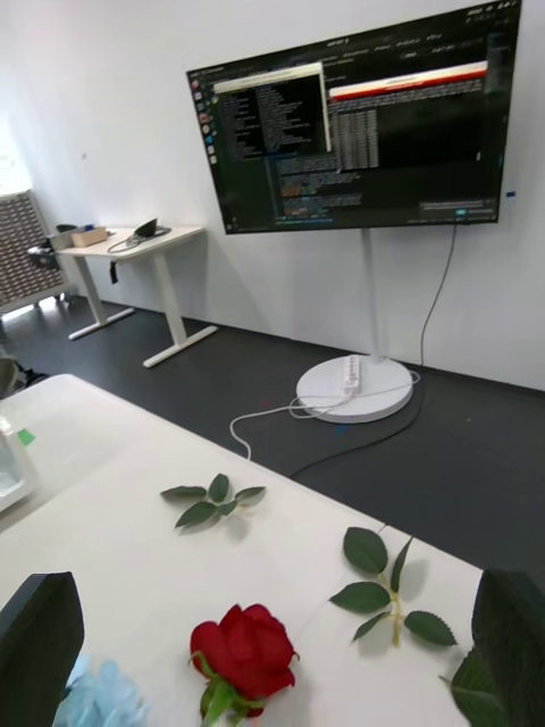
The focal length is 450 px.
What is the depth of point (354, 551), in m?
0.487
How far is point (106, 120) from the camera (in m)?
2.755
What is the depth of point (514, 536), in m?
1.314
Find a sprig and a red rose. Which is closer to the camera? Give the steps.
Sprig: pixel (209, 503), depth ≈ 59.0 cm
Red rose: pixel (252, 652), depth ≈ 36.0 cm
Depths: 36.0 < 59.0
Closer to the camera: red rose
